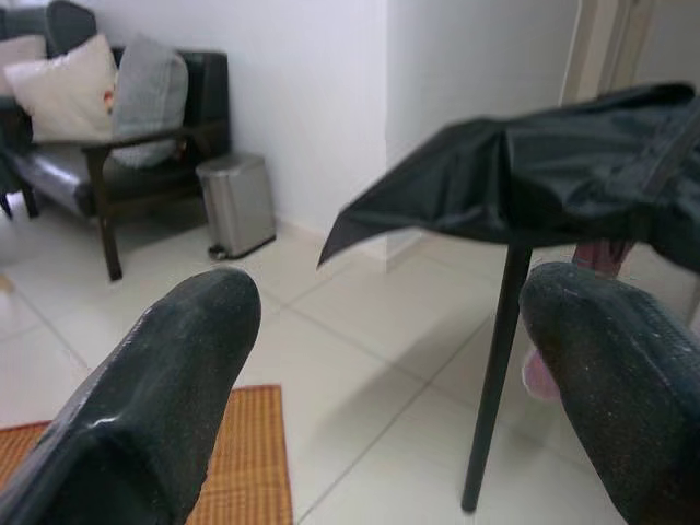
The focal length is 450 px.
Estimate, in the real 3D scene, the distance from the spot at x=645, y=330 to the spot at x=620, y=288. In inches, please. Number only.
0.5
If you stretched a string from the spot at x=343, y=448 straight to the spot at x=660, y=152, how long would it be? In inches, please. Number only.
31.4
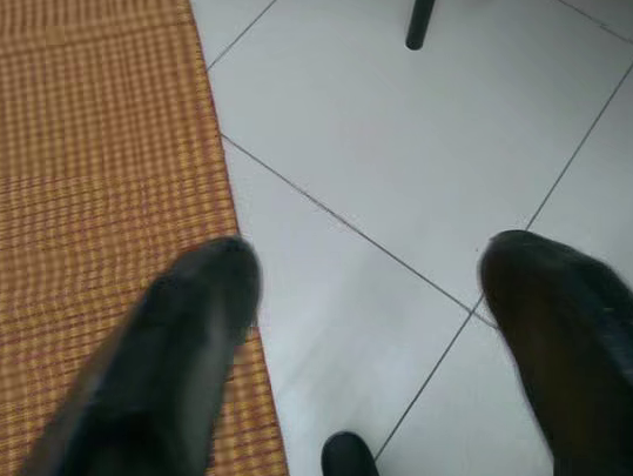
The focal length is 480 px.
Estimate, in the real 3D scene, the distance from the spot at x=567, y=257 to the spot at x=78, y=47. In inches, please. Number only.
34.0
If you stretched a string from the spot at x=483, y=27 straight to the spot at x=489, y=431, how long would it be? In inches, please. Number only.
26.2
